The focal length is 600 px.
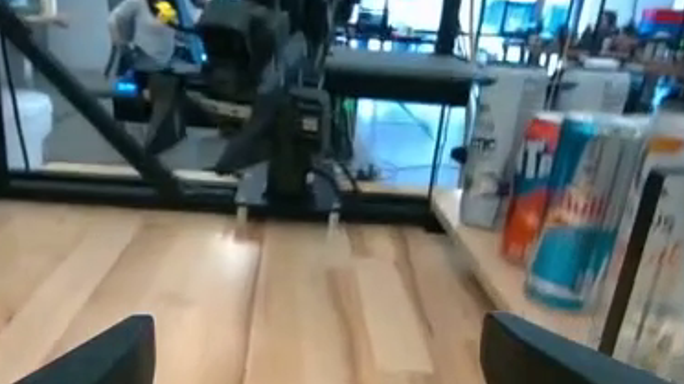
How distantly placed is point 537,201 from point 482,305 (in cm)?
11.0

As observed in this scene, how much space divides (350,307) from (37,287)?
0.884ft

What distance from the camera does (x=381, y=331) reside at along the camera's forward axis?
47.7 cm

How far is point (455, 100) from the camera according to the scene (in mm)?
1135

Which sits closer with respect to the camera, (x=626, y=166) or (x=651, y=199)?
(x=651, y=199)

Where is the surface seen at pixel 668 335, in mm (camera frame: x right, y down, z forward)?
(177, 79, 343)

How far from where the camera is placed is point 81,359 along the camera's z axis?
0.259 ft

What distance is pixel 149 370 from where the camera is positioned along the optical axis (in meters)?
0.096

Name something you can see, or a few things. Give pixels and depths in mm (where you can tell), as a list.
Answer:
- person [142,10]
- cans [587,203]: 419 mm

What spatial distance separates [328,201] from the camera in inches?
28.05

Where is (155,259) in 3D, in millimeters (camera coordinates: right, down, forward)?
(-181, 66, 559)

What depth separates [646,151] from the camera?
0.333 metres

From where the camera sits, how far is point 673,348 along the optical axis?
346 millimetres

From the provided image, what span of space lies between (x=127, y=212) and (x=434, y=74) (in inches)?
25.68

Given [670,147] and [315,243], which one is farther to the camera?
[315,243]

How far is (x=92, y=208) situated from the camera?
67.6cm

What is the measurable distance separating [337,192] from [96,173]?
0.316 m
